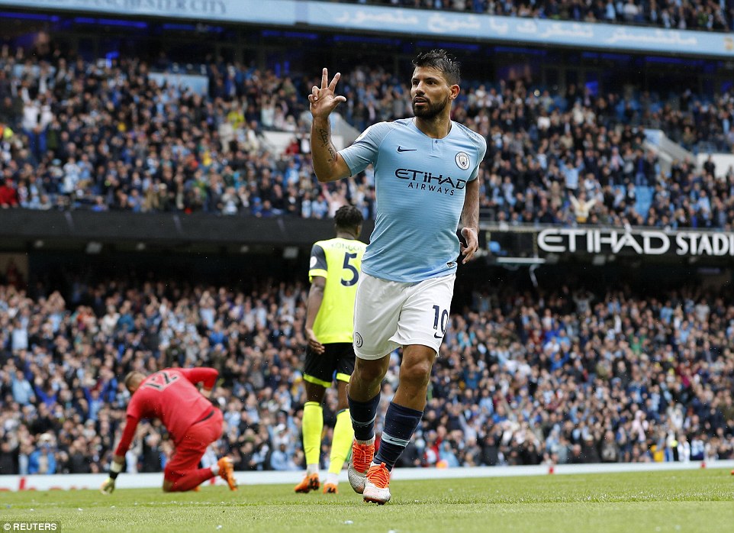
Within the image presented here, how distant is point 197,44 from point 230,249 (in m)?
8.34

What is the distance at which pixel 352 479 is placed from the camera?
7.55 metres

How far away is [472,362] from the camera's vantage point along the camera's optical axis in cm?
2508

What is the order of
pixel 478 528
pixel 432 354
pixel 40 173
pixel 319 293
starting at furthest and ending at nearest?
pixel 40 173, pixel 319 293, pixel 432 354, pixel 478 528

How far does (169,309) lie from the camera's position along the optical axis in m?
23.4

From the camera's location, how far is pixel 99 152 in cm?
2423

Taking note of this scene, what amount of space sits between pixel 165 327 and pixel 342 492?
565 inches

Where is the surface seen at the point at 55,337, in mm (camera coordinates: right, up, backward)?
(-6422, -1454, -21656)

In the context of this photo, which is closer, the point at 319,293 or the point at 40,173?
the point at 319,293

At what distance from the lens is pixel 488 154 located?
29453 millimetres

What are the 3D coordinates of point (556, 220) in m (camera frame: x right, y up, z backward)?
(5.12, 1.25, -28.41)

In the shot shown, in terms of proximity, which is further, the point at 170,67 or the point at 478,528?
the point at 170,67

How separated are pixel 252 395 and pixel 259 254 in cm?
737

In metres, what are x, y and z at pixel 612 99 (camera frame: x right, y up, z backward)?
(8.22, 5.59, -35.22)

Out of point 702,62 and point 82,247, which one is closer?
point 82,247

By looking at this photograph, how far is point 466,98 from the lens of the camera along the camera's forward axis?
106 feet

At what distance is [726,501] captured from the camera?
6.31 meters

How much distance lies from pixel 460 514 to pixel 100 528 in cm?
186

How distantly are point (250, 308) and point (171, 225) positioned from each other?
2679mm

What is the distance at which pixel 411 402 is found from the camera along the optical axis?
6.64 metres

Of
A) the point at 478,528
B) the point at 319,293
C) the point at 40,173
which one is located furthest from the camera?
the point at 40,173

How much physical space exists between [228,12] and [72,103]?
6.48 m

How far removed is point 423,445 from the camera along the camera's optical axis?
72.0 feet
